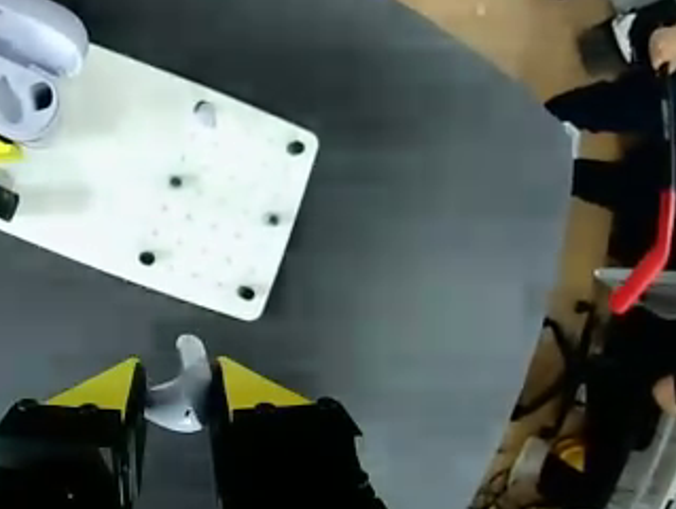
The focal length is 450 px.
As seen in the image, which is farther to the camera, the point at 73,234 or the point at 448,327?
the point at 448,327

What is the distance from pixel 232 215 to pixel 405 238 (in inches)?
6.65

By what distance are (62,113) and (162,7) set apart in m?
0.12

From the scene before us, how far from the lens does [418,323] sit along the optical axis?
433 millimetres

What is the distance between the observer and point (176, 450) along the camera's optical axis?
1.088 feet

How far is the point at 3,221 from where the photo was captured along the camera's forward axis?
0.830 ft

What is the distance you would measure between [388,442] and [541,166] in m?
0.36

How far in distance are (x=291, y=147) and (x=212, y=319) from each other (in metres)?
0.15

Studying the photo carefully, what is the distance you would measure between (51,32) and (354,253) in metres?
0.32

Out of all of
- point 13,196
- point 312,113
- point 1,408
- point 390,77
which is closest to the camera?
point 13,196

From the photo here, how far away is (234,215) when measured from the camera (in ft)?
1.10

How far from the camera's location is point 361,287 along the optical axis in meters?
0.40

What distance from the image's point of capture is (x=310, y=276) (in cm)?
37.5

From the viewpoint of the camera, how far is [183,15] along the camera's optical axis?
0.31 meters

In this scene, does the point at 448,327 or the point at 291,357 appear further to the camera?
the point at 448,327

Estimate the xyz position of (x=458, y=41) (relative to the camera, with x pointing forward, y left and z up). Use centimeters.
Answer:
(45.3, -15.0, 22.6)

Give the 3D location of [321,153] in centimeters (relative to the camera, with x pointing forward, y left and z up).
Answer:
(37.5, 1.3, 8.4)

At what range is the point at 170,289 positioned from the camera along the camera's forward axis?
31.5 centimetres

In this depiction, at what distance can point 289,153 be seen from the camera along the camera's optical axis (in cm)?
35.3

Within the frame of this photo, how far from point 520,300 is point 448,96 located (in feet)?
0.81

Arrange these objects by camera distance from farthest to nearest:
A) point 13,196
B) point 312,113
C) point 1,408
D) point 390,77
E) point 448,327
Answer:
point 448,327 → point 390,77 → point 312,113 → point 1,408 → point 13,196

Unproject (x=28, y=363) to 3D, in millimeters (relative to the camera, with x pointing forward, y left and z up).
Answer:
(273, 223, -91)

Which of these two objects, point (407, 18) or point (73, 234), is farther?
point (407, 18)
